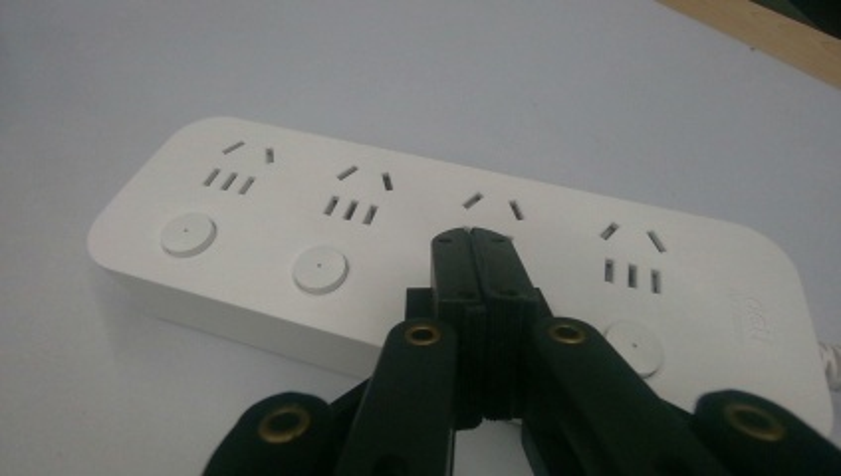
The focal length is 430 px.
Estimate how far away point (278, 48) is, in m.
0.237
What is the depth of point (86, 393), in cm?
13.2
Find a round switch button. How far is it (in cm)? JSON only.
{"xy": [187, 235], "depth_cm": 12.5}
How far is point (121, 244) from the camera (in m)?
0.125
